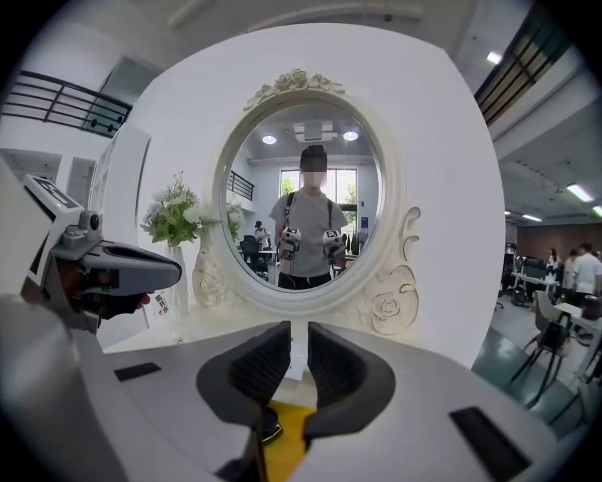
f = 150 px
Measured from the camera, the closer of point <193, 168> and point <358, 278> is point <358, 278>.
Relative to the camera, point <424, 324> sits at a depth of 27.9 centimetres.
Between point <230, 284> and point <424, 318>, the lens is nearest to point <424, 318>.
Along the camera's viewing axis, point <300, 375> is 21.5 centimetres out.
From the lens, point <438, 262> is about 27.9 centimetres away.
